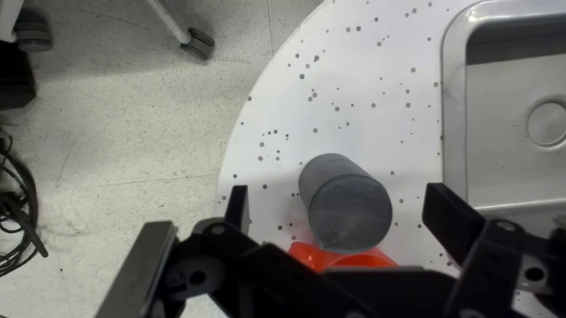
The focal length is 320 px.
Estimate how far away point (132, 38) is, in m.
0.732
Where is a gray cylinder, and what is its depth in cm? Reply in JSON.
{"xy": [346, 201], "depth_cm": 15.3}
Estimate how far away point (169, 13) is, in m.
0.617
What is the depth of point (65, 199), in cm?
79.1
